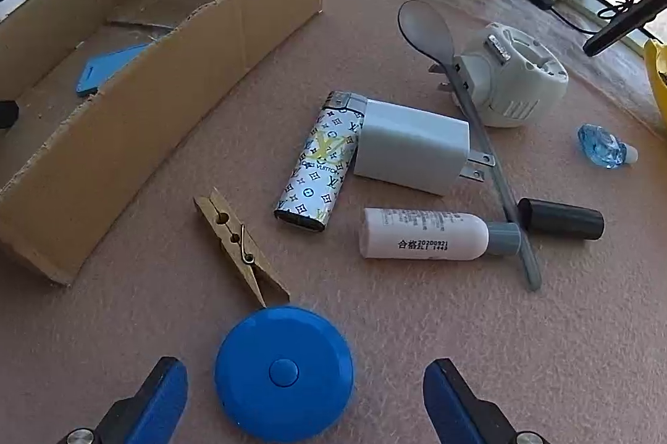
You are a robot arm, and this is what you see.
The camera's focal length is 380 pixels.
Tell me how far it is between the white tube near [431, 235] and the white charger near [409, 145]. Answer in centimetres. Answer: About 3.8 cm
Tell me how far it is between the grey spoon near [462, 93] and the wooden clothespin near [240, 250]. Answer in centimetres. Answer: About 13.4 cm
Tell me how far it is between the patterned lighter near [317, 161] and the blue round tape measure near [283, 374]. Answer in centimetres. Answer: About 9.4 cm
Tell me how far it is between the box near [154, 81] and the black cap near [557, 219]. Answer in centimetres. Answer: About 19.2 cm
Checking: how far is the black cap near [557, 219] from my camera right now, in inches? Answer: About 6.1 in
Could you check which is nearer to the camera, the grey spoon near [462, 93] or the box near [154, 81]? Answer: The box
